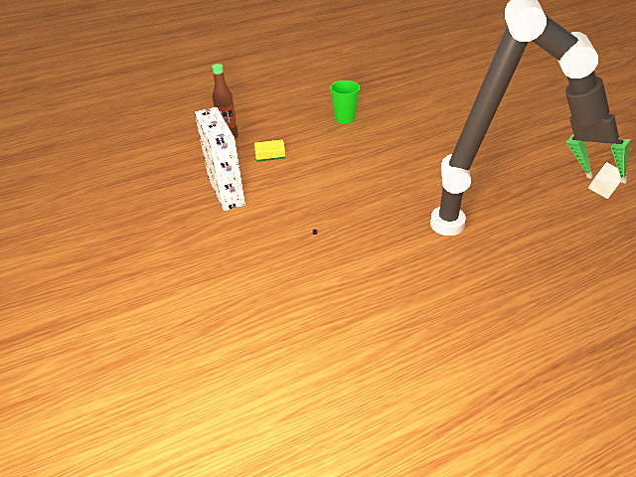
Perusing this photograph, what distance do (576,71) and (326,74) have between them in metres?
1.13

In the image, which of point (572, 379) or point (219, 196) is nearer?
point (572, 379)

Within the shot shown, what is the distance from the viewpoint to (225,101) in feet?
5.33

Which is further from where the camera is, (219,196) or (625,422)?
(219,196)

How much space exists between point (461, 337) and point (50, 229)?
1061 mm

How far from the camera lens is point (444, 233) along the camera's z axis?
1.35 metres

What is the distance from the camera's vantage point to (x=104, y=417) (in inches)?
40.29

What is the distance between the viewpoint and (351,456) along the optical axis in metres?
0.95

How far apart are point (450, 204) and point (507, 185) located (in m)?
0.28

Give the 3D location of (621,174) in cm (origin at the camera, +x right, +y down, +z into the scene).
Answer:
(66.3, -14.0, 119.0)

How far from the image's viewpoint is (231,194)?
1.43 m

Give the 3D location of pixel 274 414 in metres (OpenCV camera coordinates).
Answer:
(-0.080, 0.326, 1.015)

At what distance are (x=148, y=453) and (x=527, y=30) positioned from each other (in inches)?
40.30

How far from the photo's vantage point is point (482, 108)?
1133 mm

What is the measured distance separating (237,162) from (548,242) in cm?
79.0

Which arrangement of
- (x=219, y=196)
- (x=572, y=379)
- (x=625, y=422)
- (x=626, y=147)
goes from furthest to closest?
1. (x=219, y=196)
2. (x=626, y=147)
3. (x=572, y=379)
4. (x=625, y=422)

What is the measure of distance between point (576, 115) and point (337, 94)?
76.7cm

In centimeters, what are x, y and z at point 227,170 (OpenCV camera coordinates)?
(-22.9, -17.1, 138.2)

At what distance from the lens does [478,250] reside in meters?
1.31

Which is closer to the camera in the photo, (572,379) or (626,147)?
(572,379)

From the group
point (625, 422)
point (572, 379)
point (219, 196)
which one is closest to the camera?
point (625, 422)

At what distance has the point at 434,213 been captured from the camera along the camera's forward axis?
1.37 meters

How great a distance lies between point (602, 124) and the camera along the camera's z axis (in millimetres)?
1117
